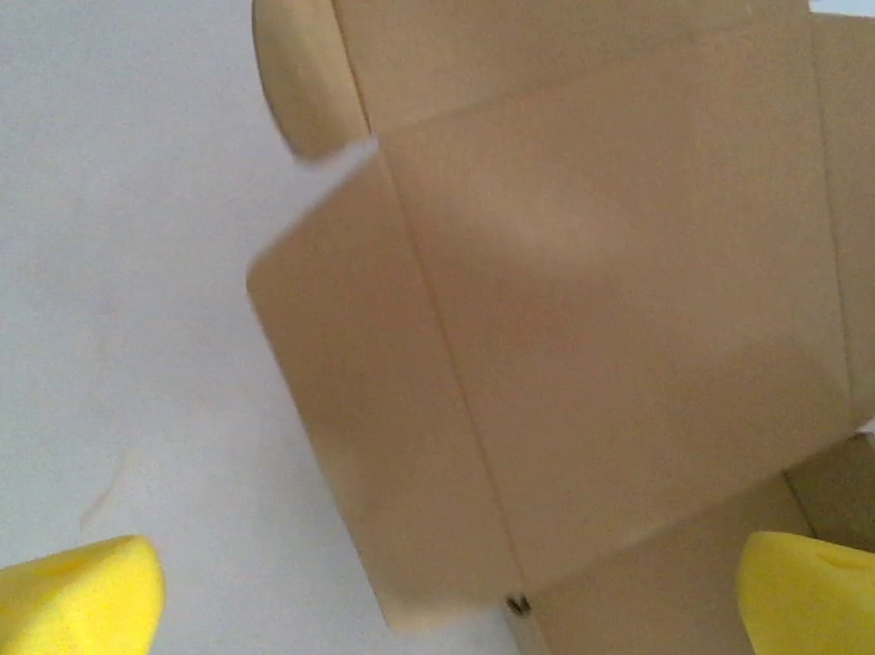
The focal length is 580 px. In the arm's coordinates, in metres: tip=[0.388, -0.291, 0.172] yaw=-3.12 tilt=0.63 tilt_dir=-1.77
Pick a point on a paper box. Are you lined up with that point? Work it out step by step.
Paper box: pixel (603, 293)
Spot straight below the gripper: (393, 495)
Gap right in the picture ≈ 0.057 m
Gap up in the picture ≈ 0.064 m
Picture right, in the arm's axes = (cos(yaw), sin(yaw)) = (cos(-3.12), sin(-3.12)) = (-1.000, -0.022)
Picture up, in the arm's axes = (-sin(yaw), cos(yaw)) = (0.022, -1.000)
Move = gap right · picture right + gap up · picture up = 0.057 · (-1.000, -0.022) + 0.064 · (0.022, -1.000) = (-0.056, -0.065) m
Target = tip + move = (0.388, -0.291) + (-0.056, -0.065) = (0.332, -0.356) m
Distance to move = √((-0.056)² + (-0.065)²) = 0.086 m
Lined up (within 0.02 m)? 0.086 ≥ 0.02, so no
